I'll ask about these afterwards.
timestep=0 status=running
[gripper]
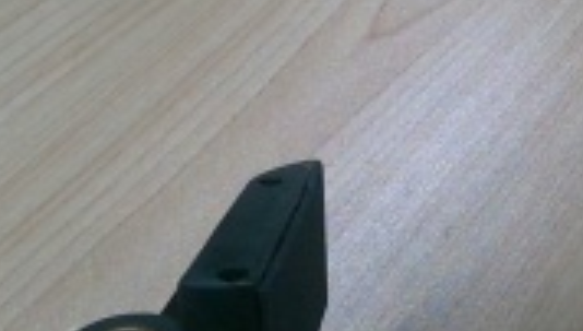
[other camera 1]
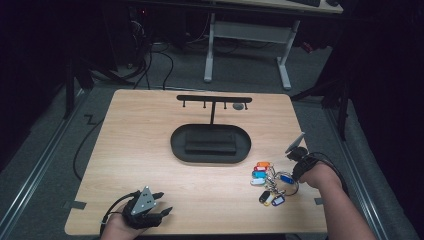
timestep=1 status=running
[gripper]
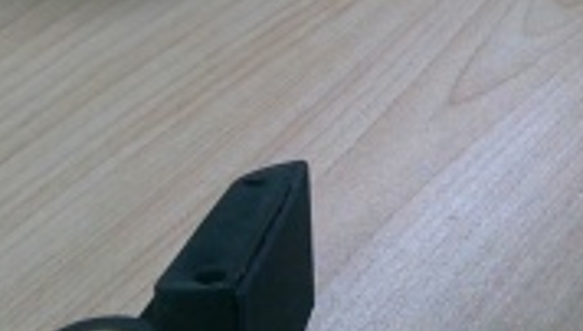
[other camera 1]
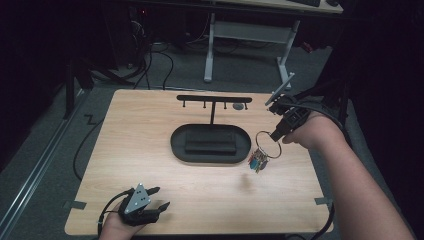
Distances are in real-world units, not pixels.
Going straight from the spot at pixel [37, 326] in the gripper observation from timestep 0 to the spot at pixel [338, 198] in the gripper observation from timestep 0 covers 6 centimetres.
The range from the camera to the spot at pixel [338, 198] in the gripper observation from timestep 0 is 14 centimetres.
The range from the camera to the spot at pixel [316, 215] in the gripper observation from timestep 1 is 15 centimetres.
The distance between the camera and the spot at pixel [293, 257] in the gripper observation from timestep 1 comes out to 9 centimetres.
